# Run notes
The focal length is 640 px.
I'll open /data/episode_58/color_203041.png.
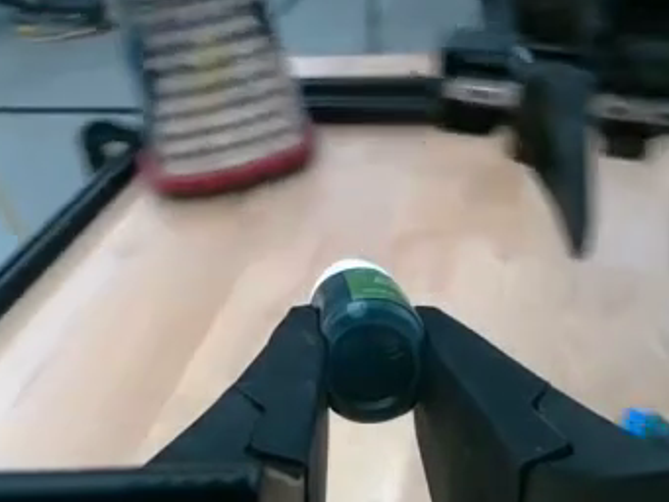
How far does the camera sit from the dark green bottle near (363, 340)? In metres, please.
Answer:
approximately 0.094 m
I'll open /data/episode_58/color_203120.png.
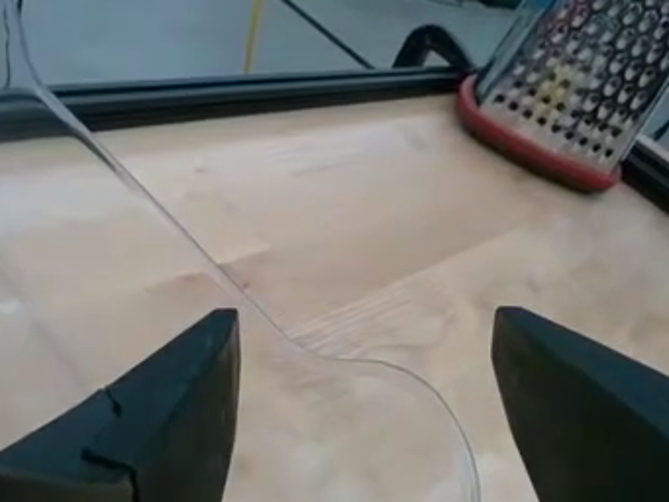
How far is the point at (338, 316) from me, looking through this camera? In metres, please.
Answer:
approximately 0.316 m
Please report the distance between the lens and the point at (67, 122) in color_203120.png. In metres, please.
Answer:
approximately 0.335 m
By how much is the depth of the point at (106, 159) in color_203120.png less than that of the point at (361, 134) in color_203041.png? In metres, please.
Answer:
0.267 m
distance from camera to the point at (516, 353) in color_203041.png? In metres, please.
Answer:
approximately 0.364 m
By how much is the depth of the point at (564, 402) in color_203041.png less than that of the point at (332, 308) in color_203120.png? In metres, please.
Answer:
0.245 m
